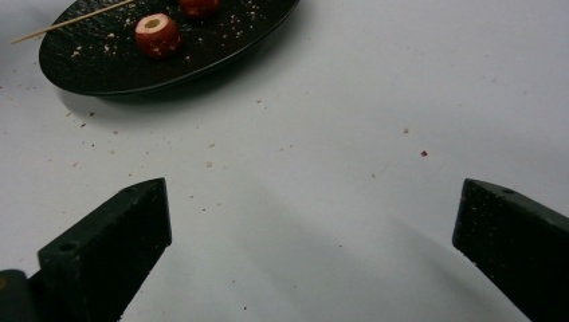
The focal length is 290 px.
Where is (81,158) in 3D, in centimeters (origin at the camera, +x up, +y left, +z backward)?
(0.1, 12.4, -17.6)

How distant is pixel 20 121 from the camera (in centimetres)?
20.9

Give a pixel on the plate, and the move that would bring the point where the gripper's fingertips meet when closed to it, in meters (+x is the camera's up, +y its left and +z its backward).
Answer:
(101, 66), offset (0.074, 0.140, -0.095)

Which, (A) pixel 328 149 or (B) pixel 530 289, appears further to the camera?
(A) pixel 328 149

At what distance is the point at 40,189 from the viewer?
0.168 metres

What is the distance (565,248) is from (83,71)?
0.253m

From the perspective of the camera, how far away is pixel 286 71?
0.190 metres

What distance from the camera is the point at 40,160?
0.182m

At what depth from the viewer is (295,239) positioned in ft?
0.410

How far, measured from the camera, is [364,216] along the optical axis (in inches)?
4.93

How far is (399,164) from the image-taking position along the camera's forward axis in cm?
13.7

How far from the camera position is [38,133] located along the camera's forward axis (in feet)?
0.648

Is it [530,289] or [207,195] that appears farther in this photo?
[207,195]

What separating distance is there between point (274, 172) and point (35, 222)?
0.132 meters

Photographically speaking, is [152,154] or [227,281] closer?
[227,281]

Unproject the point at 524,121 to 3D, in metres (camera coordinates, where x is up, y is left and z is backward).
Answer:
(0.019, -0.115, -0.138)

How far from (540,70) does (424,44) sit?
0.199 feet

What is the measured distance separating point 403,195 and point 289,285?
6.2cm
